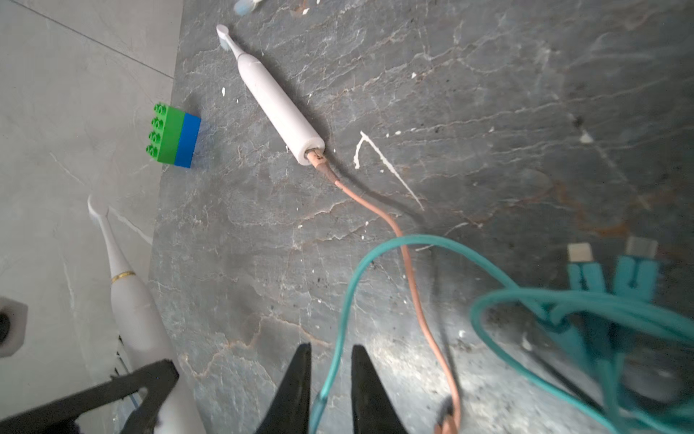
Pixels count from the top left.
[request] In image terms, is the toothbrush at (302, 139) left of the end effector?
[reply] yes
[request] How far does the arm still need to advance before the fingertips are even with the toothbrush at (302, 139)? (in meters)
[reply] 0.122 m
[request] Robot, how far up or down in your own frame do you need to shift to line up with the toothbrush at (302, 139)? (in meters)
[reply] up: 0.056 m
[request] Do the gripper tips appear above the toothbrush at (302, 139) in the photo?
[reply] no
